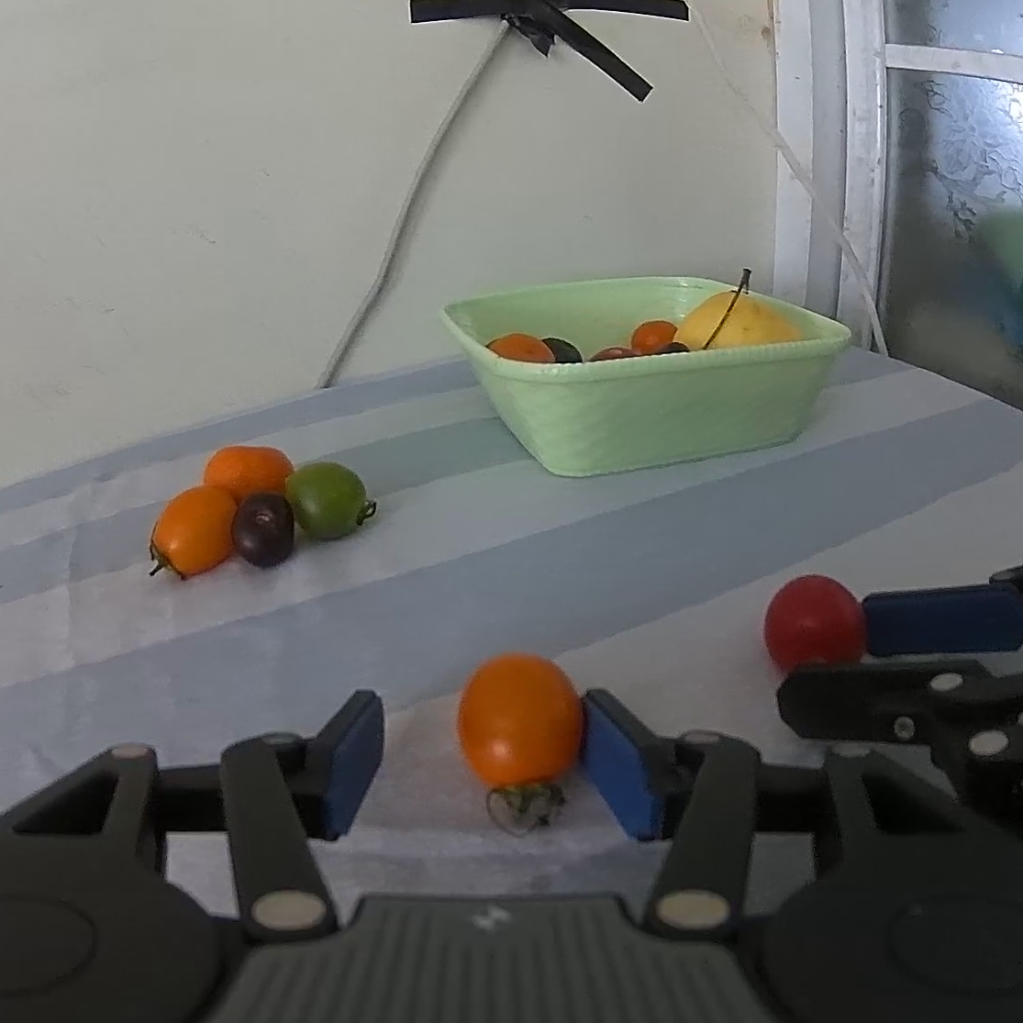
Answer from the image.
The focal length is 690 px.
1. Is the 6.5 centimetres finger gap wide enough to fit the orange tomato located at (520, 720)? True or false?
true
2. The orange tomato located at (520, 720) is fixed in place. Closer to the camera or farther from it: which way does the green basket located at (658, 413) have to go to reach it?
closer
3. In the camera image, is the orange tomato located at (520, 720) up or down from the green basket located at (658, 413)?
down
